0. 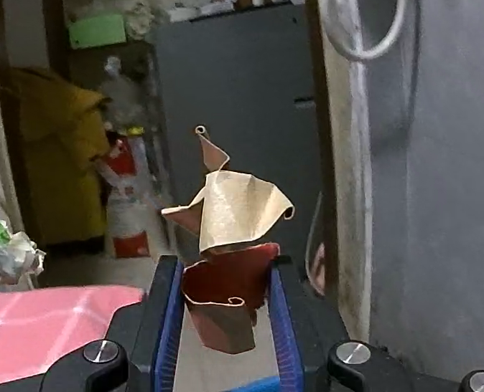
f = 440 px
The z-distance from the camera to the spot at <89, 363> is 3.0 in.
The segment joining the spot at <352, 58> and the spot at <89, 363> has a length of 28.6 in.
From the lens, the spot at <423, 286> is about 34.8 in away.
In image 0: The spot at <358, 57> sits 28.2 in from the camera.
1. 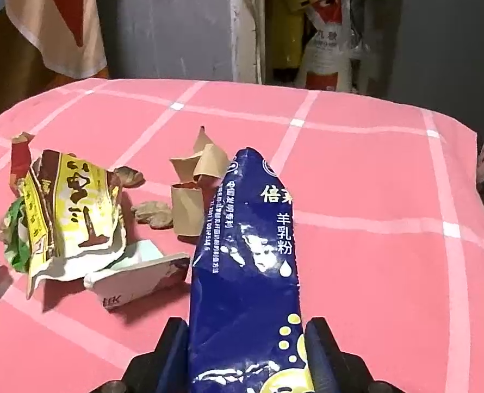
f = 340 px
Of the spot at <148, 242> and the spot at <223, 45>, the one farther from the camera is the spot at <223, 45>.
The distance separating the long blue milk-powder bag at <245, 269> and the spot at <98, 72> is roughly 20.0 in.
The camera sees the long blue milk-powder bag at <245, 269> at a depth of 5.3 in.
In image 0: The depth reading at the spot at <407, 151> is 34.6 in.
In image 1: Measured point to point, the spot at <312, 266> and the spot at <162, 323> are 2.8 in apart.
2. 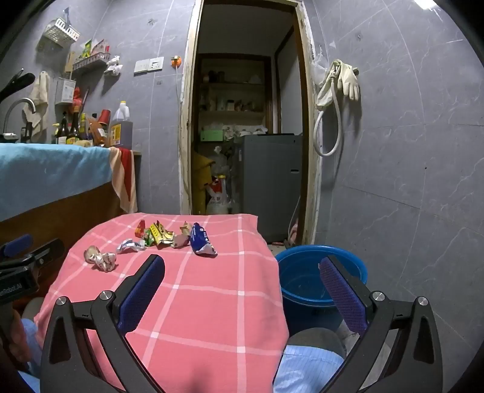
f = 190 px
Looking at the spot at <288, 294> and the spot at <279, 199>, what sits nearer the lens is the spot at <288, 294>.
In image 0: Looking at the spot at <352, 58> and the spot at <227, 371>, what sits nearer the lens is the spot at <352, 58>.
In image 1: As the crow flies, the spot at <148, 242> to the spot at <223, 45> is 21.7 in.
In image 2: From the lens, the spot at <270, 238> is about 57.5 in away.
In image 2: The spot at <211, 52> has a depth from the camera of 70.5 in.
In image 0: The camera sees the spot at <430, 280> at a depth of 33.7 in.
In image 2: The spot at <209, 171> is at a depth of 72.5 in.
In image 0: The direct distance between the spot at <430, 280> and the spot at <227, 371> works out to 21.8 in.
